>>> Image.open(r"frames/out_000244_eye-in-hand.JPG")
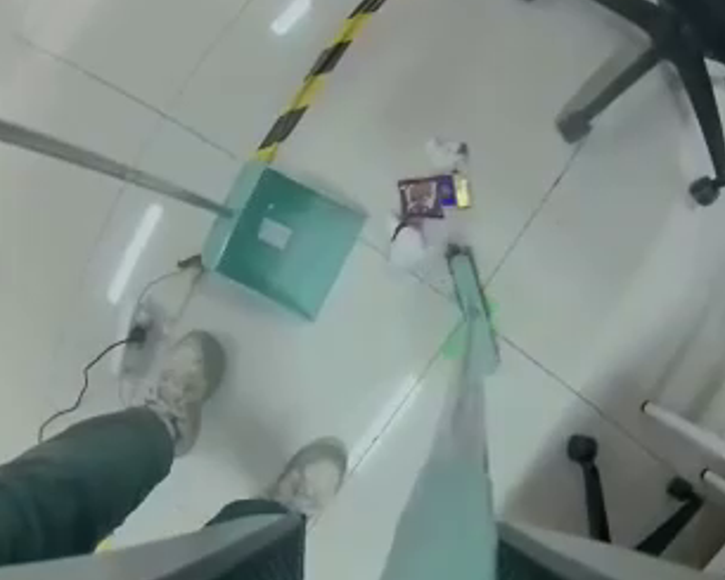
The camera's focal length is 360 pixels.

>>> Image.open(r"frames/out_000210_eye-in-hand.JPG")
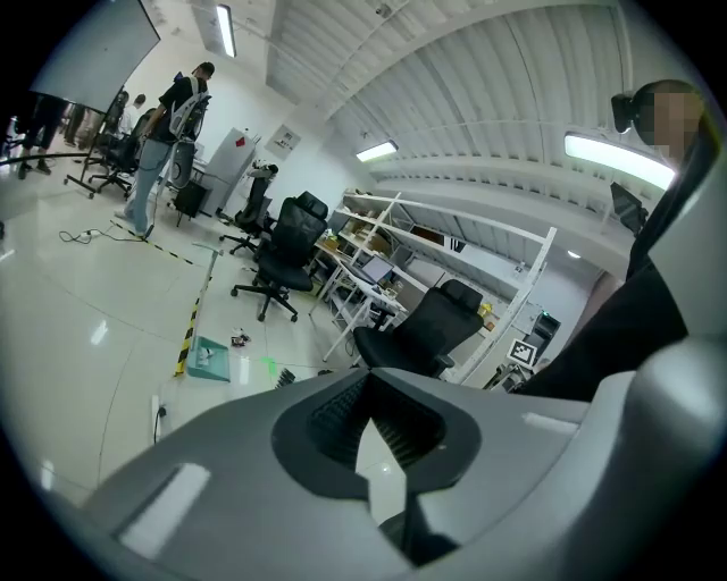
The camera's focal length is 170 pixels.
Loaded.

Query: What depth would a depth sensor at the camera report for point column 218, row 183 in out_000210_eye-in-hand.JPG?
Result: 213.5cm
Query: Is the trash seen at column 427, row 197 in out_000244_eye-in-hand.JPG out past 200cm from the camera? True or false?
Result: False
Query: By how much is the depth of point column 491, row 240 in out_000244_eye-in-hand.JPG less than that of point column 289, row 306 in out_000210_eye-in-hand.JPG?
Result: 91.0cm
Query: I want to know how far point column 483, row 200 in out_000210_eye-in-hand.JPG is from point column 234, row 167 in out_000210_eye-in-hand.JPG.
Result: 406.1cm
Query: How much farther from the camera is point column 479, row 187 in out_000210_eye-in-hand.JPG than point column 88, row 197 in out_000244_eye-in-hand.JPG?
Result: 137.2cm
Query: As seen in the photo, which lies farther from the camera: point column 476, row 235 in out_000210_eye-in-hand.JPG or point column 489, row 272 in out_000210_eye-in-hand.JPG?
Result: Point column 476, row 235 in out_000210_eye-in-hand.JPG
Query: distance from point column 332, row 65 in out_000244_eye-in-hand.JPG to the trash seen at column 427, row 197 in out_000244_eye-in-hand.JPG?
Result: 35.8cm
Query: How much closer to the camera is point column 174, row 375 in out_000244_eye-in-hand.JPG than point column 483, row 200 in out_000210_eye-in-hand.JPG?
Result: 136.2cm
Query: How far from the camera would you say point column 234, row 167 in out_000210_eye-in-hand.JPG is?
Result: 216.7cm
